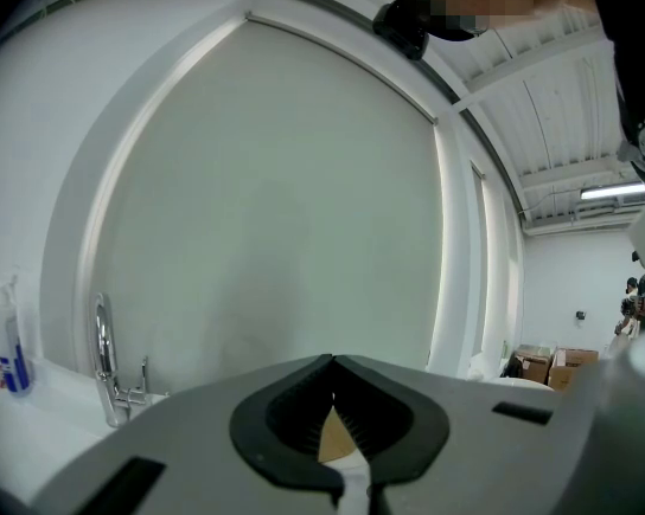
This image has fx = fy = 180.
Q: distance between the surface at x=319, y=200 and the surface at x=263, y=279? No need to be exact.
14 in
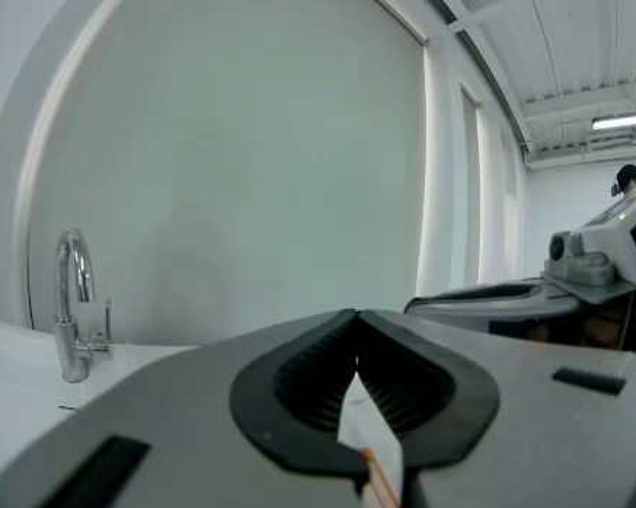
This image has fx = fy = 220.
Q: distance between the surface at x=418, y=83 and the surface at x=489, y=101? No need to be exact.
52 in
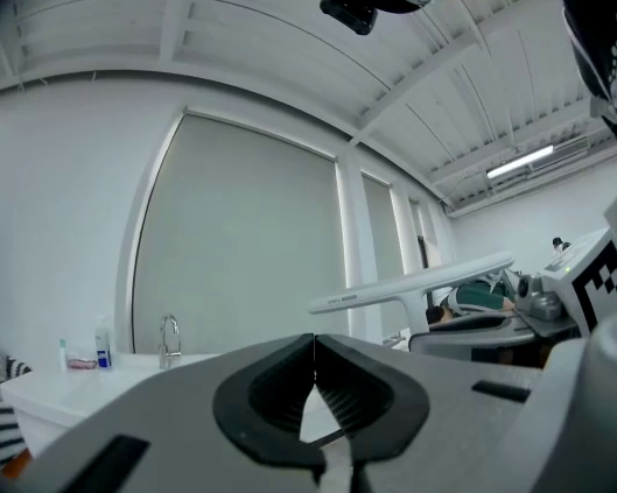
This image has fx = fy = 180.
Q: distance between the surface at x=386, y=342 and the surface at x=291, y=198? No need to be exact.
68 in
